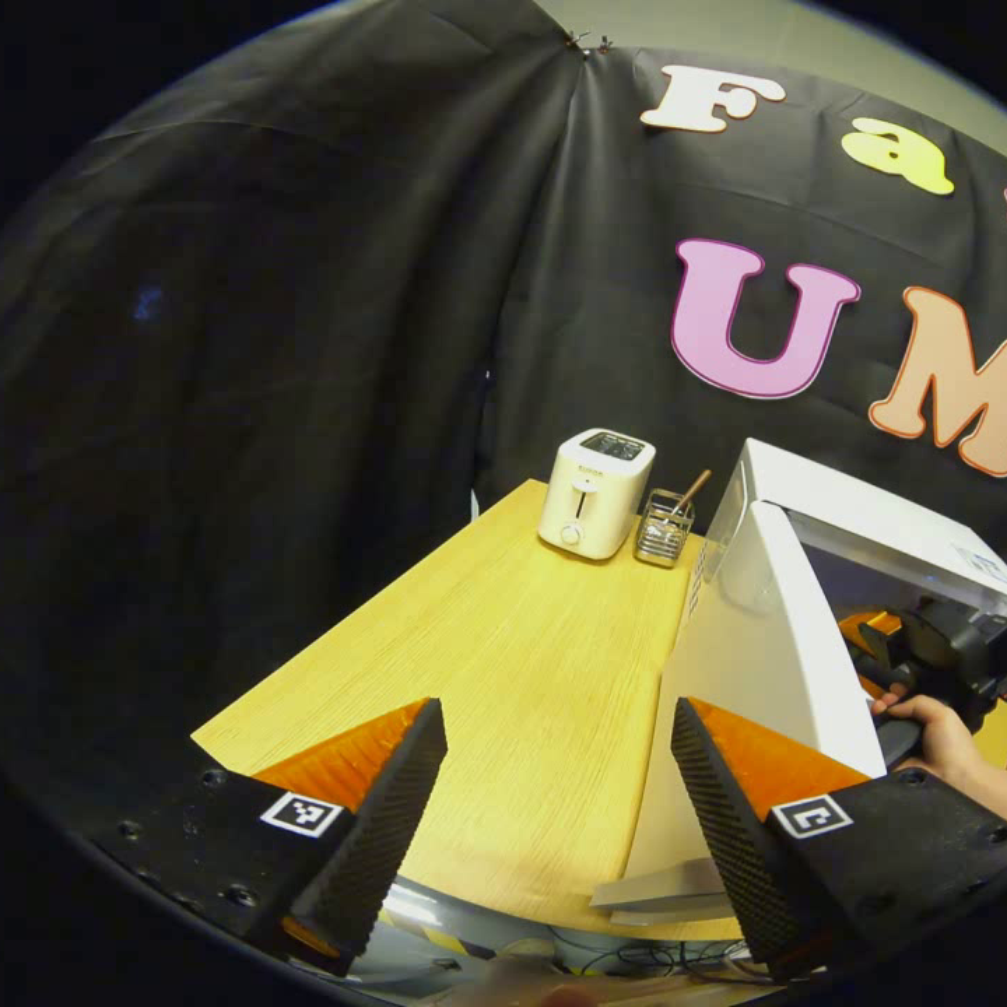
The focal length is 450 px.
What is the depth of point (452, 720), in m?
0.346
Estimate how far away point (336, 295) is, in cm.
45.8
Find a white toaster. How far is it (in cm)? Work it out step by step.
Pixel: (597, 470)
Edges: (550, 479), (637, 506)
Apparent size = sqrt((637 - 550)^2 + (506 - 479)^2) = 91 px
Actual size ≈ 12.9 cm
Distance from the camera = focal length * actual size / apparent size = 450 * 12.9 / 91 = 63.8 cm
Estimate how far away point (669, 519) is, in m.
0.683
